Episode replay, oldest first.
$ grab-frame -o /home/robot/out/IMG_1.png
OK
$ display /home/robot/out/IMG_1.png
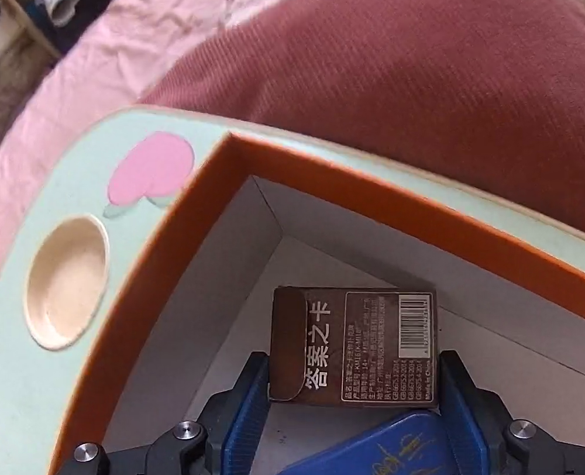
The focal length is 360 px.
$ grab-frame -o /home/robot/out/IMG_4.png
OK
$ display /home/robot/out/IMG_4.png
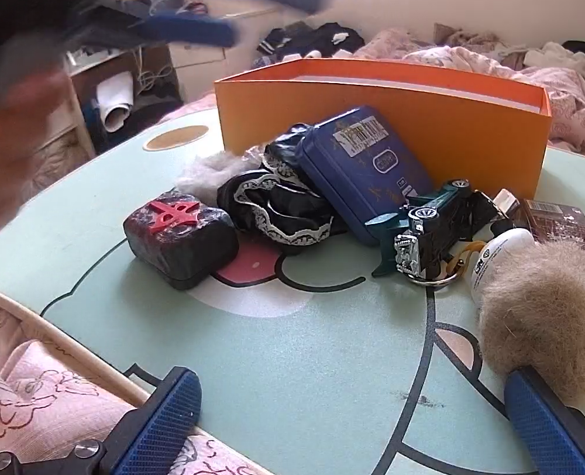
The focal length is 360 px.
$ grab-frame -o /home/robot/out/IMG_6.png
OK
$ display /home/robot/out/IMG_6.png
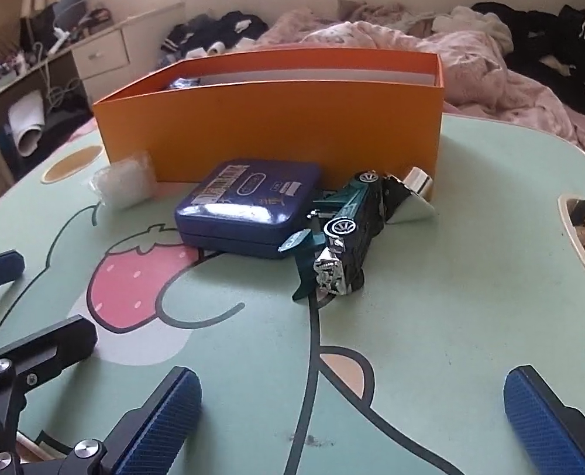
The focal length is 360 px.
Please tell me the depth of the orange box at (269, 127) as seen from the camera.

206 mm

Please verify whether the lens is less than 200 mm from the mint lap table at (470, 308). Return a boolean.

True

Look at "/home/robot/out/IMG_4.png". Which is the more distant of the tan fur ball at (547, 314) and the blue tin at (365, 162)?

The blue tin

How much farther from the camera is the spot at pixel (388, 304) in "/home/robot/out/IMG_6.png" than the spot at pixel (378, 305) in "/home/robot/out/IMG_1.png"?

32 mm

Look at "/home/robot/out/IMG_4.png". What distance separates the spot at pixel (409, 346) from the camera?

141 mm

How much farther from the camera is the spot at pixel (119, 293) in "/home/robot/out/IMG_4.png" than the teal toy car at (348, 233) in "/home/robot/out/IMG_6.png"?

55 mm

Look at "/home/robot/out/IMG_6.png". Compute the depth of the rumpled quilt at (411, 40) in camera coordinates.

634 mm

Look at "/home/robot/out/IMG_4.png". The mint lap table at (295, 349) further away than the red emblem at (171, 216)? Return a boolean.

False

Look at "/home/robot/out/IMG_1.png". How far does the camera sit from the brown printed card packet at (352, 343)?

108 mm

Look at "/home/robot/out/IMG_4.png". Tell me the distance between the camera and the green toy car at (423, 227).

156 mm

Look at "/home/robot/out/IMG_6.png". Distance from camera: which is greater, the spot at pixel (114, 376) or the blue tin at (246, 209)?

The blue tin at (246, 209)

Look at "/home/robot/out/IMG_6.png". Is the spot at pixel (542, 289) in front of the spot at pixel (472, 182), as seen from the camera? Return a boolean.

True

